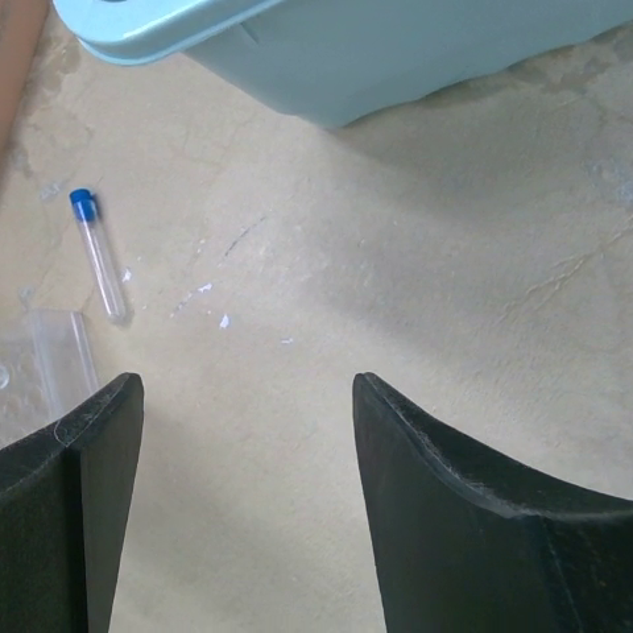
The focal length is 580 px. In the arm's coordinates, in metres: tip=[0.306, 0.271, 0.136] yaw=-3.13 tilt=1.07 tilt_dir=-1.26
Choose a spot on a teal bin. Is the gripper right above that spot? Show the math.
Teal bin: pixel (330, 58)
Where the gripper would land: (382, 383)
Error right in the image: about 0.008 m, after correcting for the viewing angle (in raw pixels, the point is left of the landing spot)
Error up in the image: about 0.110 m
Image right, in the arm's axes = (cos(yaw), sin(yaw)) = (cos(-3.13), sin(-3.13)) = (-1.000, -0.012)
Image up, in the arm's axes = (-sin(yaw), cos(yaw)) = (0.012, -1.000)
Move = error right * image right + error up * image up = 0.008 * (-1.000, -0.012) + 0.110 * (0.012, -1.000) = (-0.007, -0.110) m
New position = tip + move = (0.306, 0.271) + (-0.007, -0.110) = (0.299, 0.161) m
Length of the move = sqrt((-0.007)^2 + (-0.110)^2) = 0.110 m
Lined up (within 0.02 m)? 0.110 >= 0.02, so no
